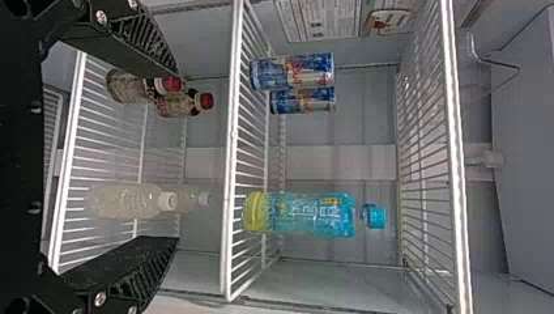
Q1. Which lies at the greater depth: the surface at (32, 119) or the surface at (58, 165)?
A1. surface at (58, 165)

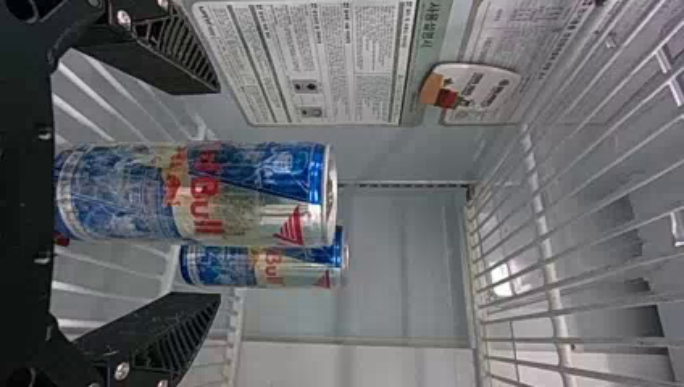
Q2. Which lies at the greater depth: the surface at (316, 21) or the surface at (586, 226)?
A2. surface at (586, 226)

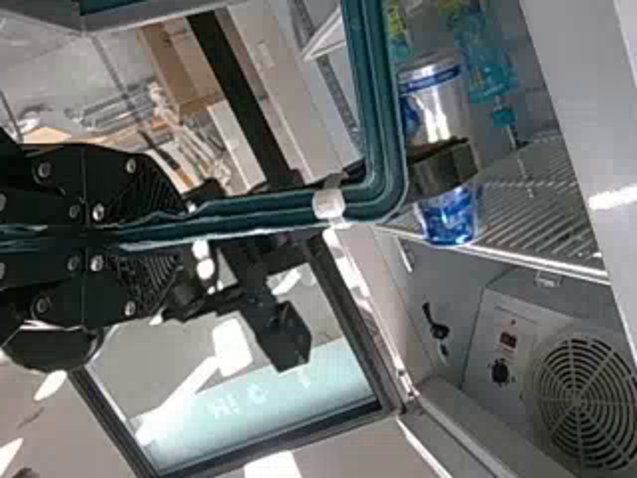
Q3. Which lies at the greater depth: the surface at (560, 68) or the surface at (357, 146)?
A3. surface at (357, 146)

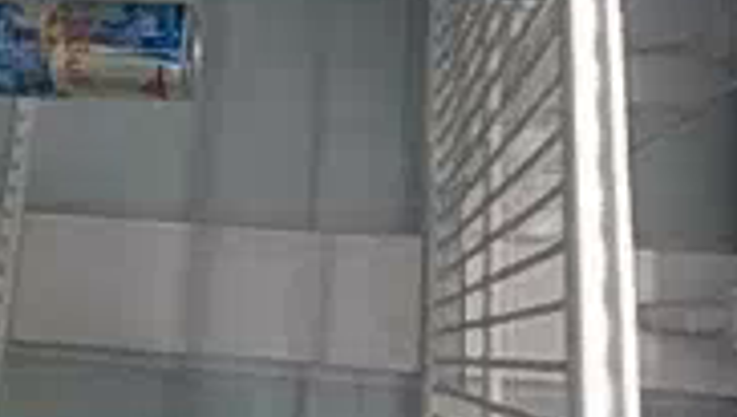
Q4. Which lies at the greater depth: the surface at (394, 139) or the surface at (625, 244)?
A4. surface at (394, 139)

